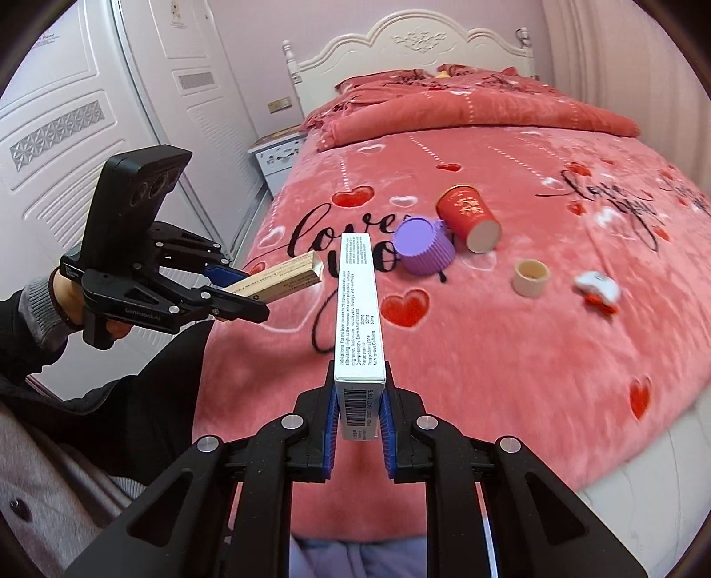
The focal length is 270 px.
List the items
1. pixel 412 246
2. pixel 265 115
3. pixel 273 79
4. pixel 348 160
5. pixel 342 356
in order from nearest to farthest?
pixel 342 356 < pixel 412 246 < pixel 348 160 < pixel 273 79 < pixel 265 115

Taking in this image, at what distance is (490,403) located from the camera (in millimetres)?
204

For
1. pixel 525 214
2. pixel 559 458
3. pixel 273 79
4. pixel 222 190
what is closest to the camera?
pixel 559 458

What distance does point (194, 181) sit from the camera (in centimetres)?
100.9

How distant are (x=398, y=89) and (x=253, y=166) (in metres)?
1.13

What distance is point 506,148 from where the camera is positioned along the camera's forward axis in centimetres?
58.0

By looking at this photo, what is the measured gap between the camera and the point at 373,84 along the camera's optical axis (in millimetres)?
1024

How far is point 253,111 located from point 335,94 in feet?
2.06

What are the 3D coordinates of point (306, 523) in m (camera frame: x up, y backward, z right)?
(-0.195, -0.180, -0.042)

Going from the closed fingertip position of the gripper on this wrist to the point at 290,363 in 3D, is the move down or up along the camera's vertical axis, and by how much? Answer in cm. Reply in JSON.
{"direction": "down", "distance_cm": 2.8}

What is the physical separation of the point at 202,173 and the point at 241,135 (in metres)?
0.65

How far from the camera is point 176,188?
0.91 meters

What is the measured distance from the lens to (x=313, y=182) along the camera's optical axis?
618 millimetres

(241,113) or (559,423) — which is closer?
(559,423)

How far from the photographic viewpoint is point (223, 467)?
62 mm

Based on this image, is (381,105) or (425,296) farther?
(381,105)

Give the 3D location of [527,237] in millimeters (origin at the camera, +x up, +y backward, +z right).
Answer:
(91, -327, 246)

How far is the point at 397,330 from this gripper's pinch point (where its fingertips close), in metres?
0.15

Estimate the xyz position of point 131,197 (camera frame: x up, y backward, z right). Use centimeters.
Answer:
(6.4, -11.9, -13.7)

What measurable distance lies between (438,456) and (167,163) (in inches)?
8.63

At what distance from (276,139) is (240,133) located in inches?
10.90

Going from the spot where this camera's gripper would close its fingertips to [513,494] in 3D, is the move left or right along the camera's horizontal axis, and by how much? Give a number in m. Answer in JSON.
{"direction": "right", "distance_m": 0.037}

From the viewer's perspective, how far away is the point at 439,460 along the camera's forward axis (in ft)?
0.20

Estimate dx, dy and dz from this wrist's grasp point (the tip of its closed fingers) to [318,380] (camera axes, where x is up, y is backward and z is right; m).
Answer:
(-0.039, -0.125, -0.035)

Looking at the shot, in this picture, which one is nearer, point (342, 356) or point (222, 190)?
point (342, 356)

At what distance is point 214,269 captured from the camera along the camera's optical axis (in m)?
0.21

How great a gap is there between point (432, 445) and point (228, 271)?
200mm
